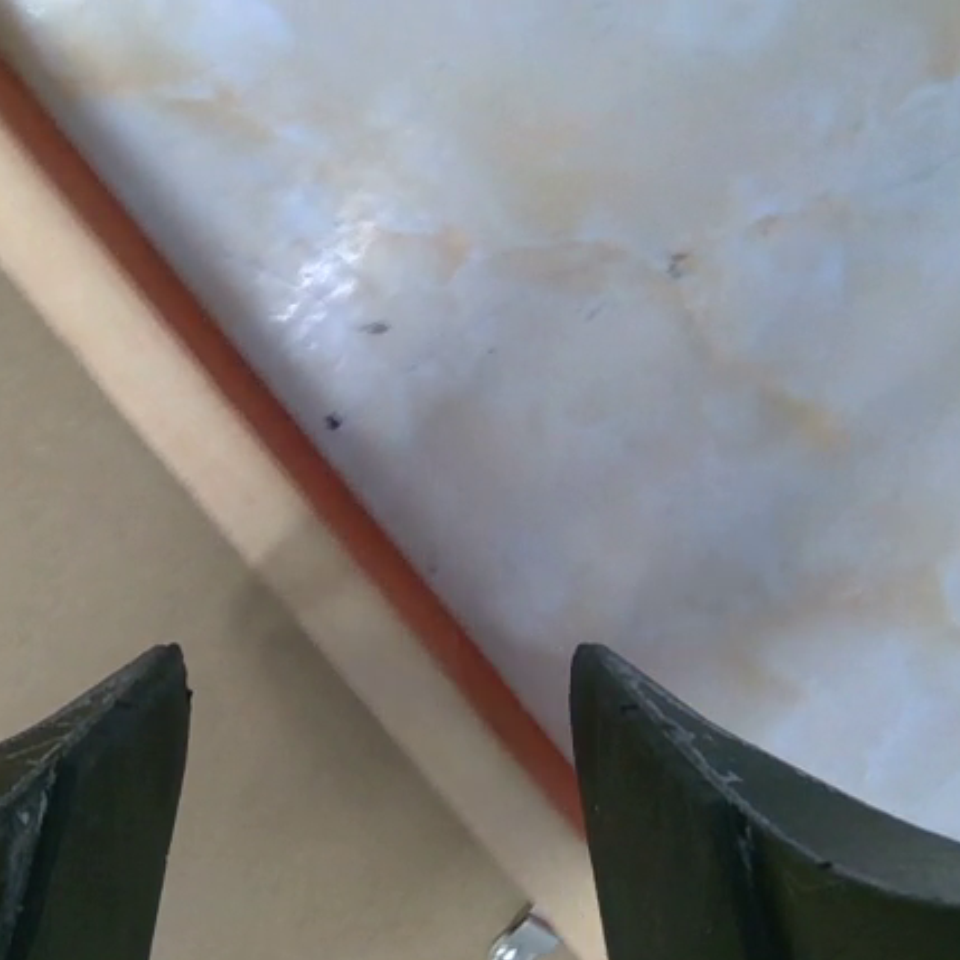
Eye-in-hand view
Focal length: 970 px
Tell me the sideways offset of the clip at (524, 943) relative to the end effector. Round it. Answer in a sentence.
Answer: Seen from the wrist camera, the clip at (524, 943) is offset from the fingertips by 3 cm right.
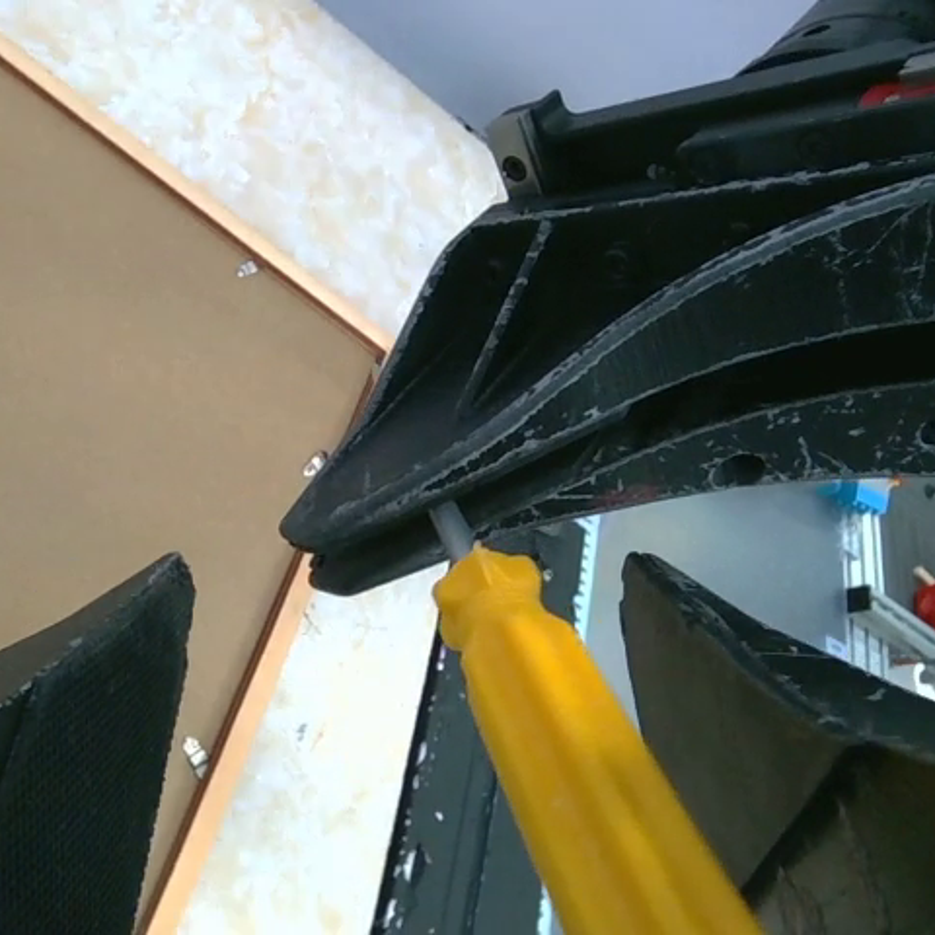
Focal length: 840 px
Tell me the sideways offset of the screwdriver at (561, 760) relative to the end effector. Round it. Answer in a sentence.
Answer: Seen from the wrist camera, the screwdriver at (561, 760) is offset from the fingertips by 2 cm right.
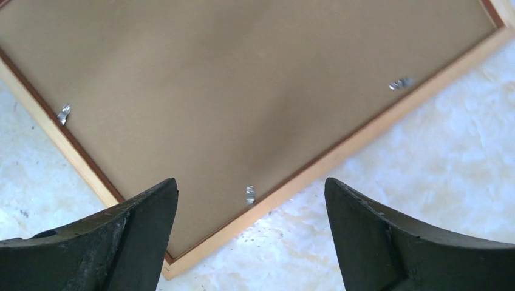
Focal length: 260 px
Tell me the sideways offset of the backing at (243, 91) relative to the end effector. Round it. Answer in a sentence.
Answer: Seen from the wrist camera, the backing at (243, 91) is offset from the fingertips by 1 cm left.
